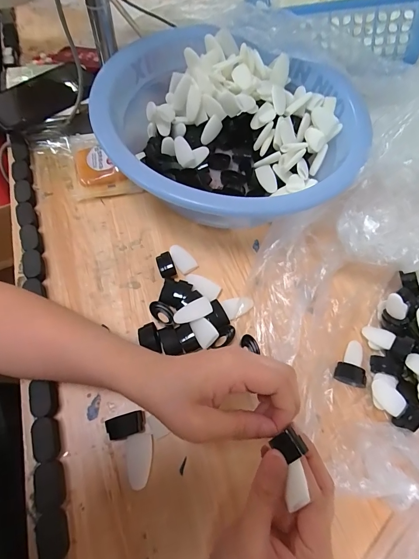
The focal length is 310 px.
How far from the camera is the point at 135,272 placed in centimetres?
39.5

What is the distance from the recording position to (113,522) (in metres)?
0.286

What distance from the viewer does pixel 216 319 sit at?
14.52 inches

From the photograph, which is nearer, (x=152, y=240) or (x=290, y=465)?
(x=290, y=465)

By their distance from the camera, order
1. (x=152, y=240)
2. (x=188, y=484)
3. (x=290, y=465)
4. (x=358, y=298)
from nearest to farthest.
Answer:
(x=290, y=465), (x=188, y=484), (x=358, y=298), (x=152, y=240)

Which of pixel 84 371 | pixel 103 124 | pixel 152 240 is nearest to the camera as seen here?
pixel 84 371

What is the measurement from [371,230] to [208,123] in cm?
28.7

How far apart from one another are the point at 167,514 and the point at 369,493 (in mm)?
180

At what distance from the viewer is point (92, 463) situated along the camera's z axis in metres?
0.305

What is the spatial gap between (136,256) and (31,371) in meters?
0.175

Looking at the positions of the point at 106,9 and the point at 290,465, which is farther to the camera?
the point at 106,9

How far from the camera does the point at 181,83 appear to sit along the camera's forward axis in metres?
0.457

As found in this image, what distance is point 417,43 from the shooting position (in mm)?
412

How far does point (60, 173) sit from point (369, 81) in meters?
0.466

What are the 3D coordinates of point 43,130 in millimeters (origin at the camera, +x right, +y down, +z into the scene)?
(-244, -220, 462)

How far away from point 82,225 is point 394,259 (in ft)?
1.272

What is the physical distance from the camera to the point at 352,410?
33.3 centimetres

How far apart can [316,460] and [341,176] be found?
0.908 ft

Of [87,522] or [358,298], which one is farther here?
[358,298]

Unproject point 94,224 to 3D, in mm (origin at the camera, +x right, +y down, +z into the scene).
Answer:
(-153, -74, 421)

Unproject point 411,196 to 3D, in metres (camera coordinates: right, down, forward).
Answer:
(0.243, -0.100, 0.360)

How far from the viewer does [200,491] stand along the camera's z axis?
297 mm

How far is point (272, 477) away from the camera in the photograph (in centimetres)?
20.3
